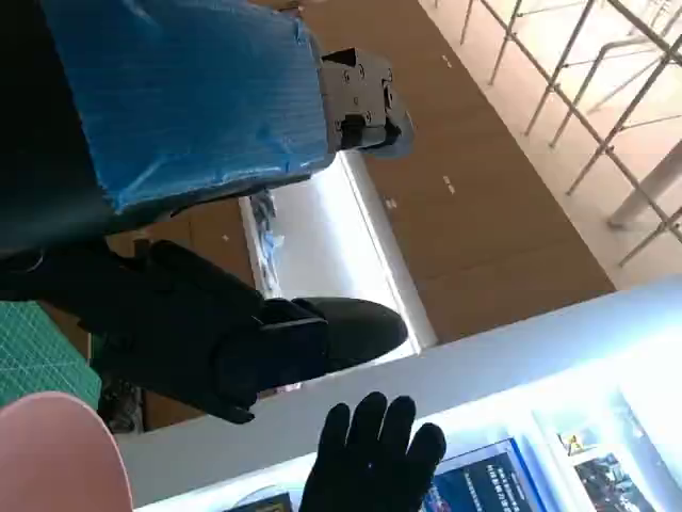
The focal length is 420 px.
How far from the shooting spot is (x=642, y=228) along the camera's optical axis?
7.179ft

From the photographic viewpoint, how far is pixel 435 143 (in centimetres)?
223.0

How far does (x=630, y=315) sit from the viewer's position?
104.9 centimetres

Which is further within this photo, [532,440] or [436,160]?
[436,160]

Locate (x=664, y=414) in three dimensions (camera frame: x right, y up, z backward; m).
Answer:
(0.807, -0.387, -1.029)

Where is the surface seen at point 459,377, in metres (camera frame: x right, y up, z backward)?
(0.285, -0.280, -0.988)

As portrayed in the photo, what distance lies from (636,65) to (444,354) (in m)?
2.66

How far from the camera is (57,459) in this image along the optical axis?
292 mm

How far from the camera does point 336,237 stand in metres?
2.22

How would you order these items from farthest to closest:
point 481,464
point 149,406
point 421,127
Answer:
point 421,127 > point 149,406 > point 481,464

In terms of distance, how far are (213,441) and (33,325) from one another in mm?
615

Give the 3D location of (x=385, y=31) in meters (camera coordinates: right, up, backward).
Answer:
(0.300, 1.492, -2.729)

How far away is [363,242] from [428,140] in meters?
0.66

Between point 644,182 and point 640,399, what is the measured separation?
150.1cm

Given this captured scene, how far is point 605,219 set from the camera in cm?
225.1

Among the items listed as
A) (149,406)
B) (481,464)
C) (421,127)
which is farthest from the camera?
(421,127)

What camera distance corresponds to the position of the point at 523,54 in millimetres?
2924

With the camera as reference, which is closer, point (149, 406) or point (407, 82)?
point (149, 406)

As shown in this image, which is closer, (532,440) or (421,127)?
(532,440)

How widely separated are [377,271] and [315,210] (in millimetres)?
518

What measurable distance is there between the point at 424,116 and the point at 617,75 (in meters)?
1.34

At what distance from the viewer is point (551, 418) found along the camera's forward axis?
1.05m

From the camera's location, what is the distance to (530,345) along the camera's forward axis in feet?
3.35
